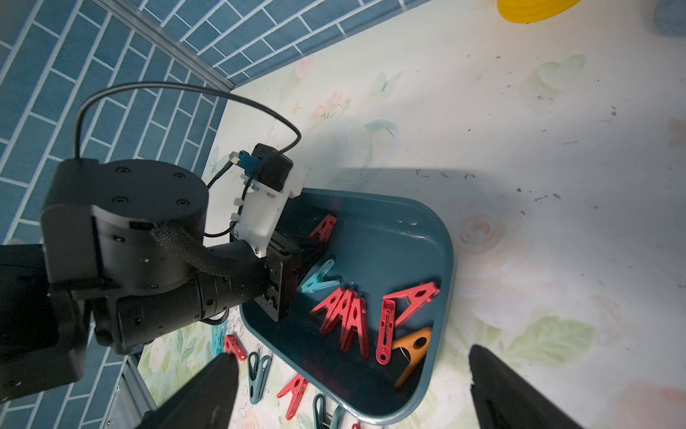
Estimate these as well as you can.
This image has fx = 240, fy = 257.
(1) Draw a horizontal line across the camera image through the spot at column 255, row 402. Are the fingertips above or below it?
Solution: above
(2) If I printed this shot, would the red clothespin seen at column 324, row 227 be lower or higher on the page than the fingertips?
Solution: higher
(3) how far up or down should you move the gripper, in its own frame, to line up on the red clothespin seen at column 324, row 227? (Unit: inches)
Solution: down: 2.4
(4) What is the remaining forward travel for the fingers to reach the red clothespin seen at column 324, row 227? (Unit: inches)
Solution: 8.6
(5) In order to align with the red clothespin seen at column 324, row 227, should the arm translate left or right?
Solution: left
